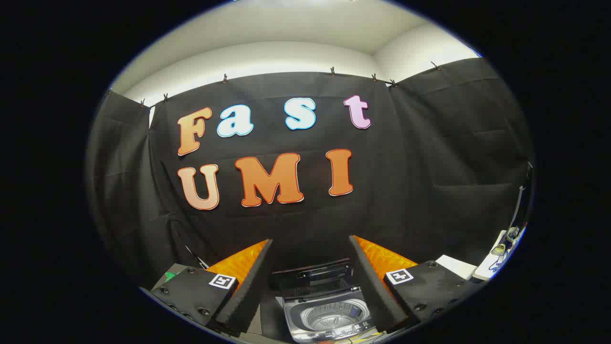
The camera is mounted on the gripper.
Tell me the distance from the camera to the surface at (314, 227).
Along the camera's viewing axis, the surface at (314, 227) is 95.3 centimetres out.
Does the gap between the lens and the surface at (399, 138) exceed 54 centimetres?
Yes.
What's the spatial distance between the surface at (312, 120) and the surface at (399, 138)?
The surface at (312, 120) and the surface at (399, 138) are 67.0 centimetres apart.
Need depth of the surface at (312, 120) from the camera.
The distance between the lens and the surface at (312, 120) is 90.6 centimetres.
need distance the surface at (207, 211) to the surface at (324, 88)
Measured point to point, the surface at (207, 211) and the surface at (324, 88) are 124.3 centimetres apart.
Estimate the camera's range to the surface at (337, 198).
Measured from the camera, the surface at (337, 198) is 96.0 centimetres away.
